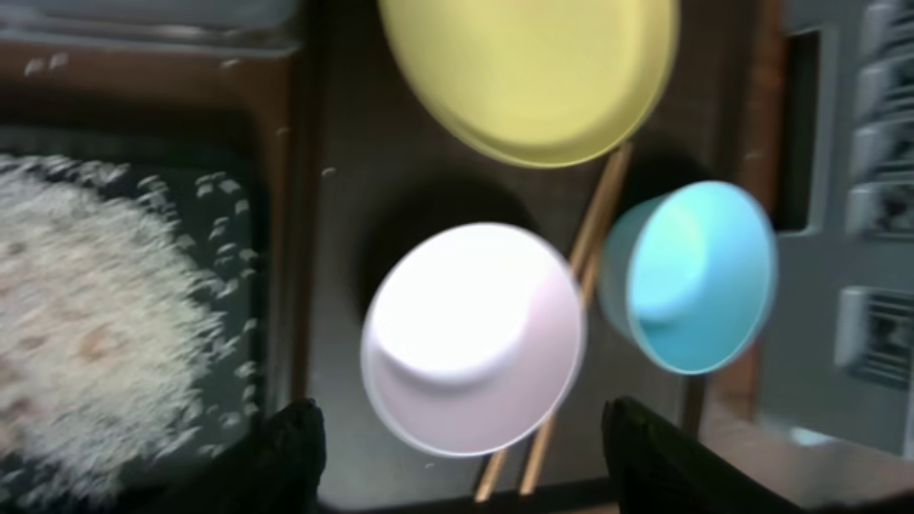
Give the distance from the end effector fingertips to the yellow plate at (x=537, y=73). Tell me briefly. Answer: Something like 9.4 inches.
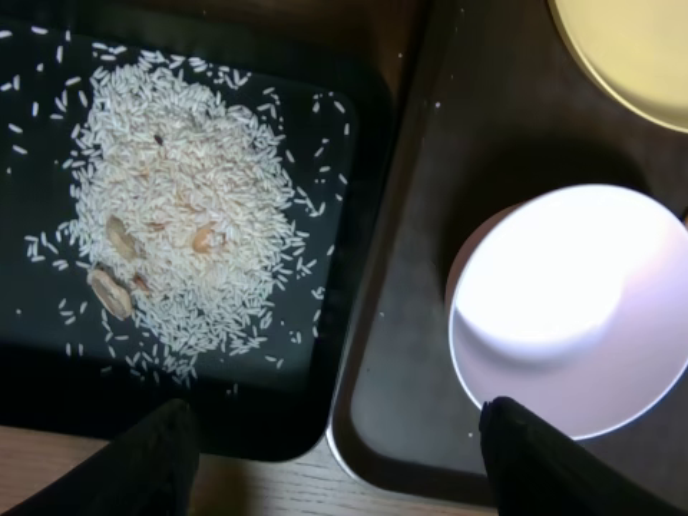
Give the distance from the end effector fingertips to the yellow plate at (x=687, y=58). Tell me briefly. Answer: Something like 10.2 inches.
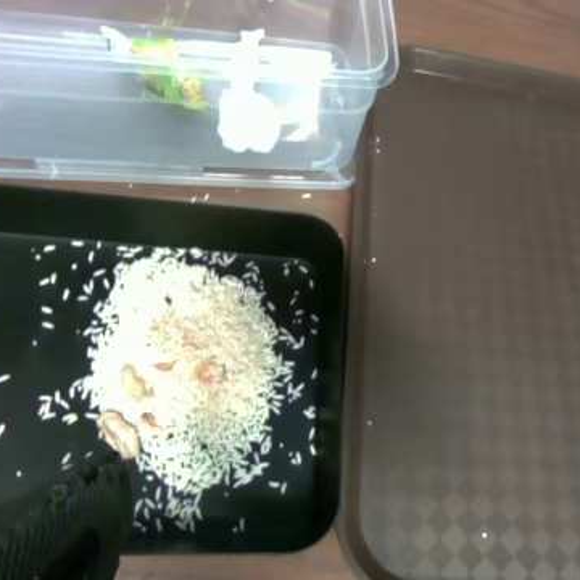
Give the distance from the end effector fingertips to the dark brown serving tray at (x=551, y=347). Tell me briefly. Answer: Something like 11.5 inches.
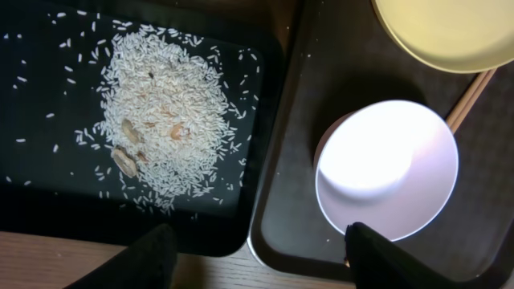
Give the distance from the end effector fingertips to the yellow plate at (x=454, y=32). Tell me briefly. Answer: Something like 10.3 inches.
